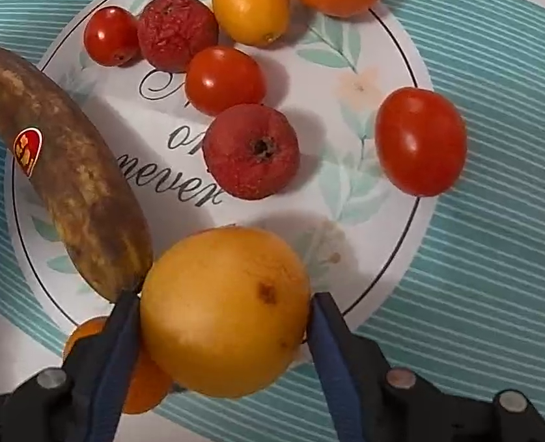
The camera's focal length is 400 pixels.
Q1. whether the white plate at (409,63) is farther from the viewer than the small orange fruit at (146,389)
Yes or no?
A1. yes

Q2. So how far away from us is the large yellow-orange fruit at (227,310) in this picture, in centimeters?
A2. I'd estimate 10.0 cm.

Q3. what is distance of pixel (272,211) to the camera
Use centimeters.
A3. Pixel (272,211) sits about 14.8 cm away.

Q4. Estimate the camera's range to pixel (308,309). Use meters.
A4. About 0.114 m from the camera.

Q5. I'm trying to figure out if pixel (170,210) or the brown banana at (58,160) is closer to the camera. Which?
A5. It looks like the brown banana at (58,160) is nearer.

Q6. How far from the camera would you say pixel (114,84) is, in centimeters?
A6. About 16.5 cm.

